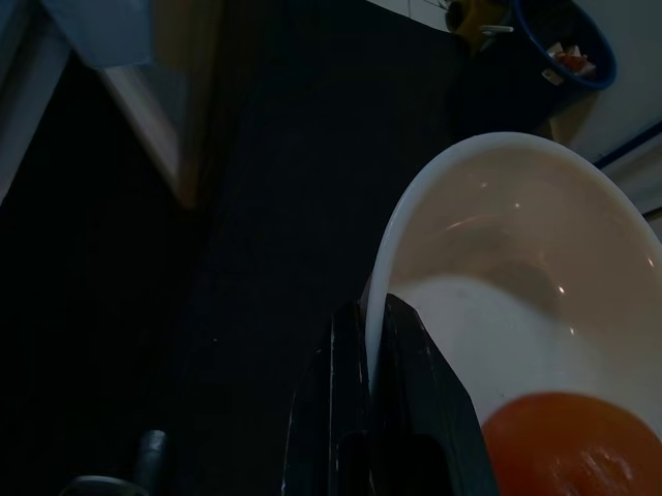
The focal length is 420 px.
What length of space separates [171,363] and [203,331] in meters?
0.07

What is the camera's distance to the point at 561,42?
99.0 cm

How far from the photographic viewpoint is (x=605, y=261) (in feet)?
0.48

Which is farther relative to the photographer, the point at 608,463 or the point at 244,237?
the point at 244,237

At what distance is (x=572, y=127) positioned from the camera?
1.03m

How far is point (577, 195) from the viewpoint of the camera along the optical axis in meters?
0.14

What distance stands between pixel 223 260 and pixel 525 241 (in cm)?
63.1

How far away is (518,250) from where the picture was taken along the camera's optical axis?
14.9cm

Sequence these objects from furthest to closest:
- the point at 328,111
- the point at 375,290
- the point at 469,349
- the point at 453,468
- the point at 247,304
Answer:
the point at 328,111, the point at 247,304, the point at 469,349, the point at 375,290, the point at 453,468

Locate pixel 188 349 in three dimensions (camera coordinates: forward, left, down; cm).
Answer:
(64.8, 22.1, 16.6)

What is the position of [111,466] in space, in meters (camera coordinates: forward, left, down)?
(0.557, 0.295, 0.300)

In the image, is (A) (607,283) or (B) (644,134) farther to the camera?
(B) (644,134)

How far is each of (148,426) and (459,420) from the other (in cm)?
63.7

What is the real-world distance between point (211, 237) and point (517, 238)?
648mm

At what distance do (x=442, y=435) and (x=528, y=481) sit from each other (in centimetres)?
5.6

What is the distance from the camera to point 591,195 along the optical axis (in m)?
0.14

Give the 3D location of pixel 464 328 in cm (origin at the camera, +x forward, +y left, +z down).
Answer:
(13.9, -4.5, 2.8)

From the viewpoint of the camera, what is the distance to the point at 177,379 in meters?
0.63

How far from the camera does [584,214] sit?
0.14 meters

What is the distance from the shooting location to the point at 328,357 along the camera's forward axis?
0.251 ft

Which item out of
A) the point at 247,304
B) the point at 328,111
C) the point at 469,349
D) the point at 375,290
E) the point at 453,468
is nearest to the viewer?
the point at 453,468

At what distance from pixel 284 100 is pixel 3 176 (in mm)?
528
